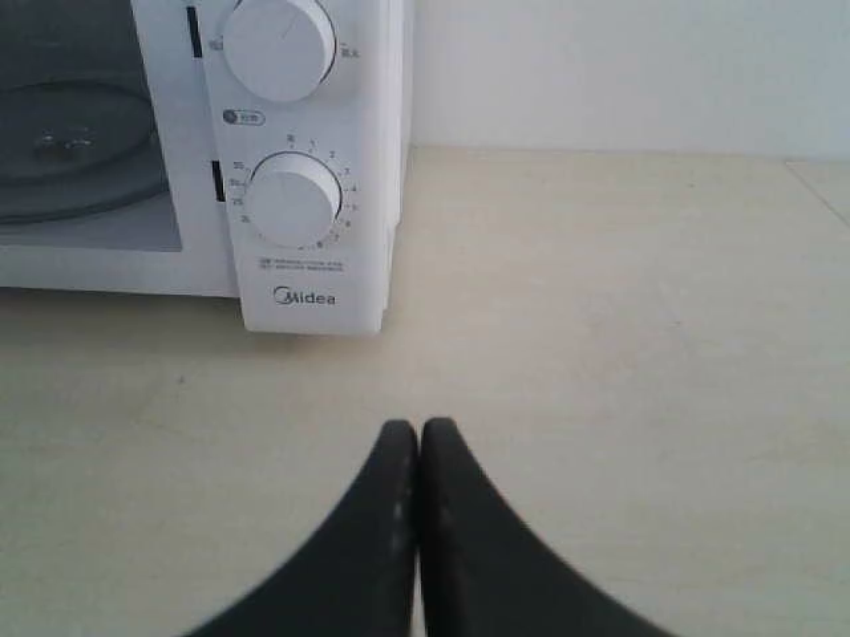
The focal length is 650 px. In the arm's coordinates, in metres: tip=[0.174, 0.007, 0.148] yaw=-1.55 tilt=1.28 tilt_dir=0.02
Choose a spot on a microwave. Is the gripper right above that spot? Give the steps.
Microwave: pixel (369, 254)
Where the gripper would land: below the image
Error right in the image ≈ -0.025 m
Error up in the image ≈ 0.212 m
Image right, in the arm's axes = (cos(yaw), sin(yaw)) = (cos(-1.55), sin(-1.55)) = (0.021, -1.000)
Image up, in the arm's axes = (-sin(yaw), cos(yaw)) = (1.000, 0.021)
Move = error right × image right + error up × image up = -0.025 × (0.021, -1.000) + 0.212 × (1.000, 0.021) = (0.211, 0.029) m
Goal = tip + move = (0.174, 0.007) + (0.211, 0.029) = (0.385, 0.036) m
Distance to move = √(0.211² + 0.029²) = 0.213 m
Lined up (within 0.02 m)? 0.213 ≥ 0.02, so no
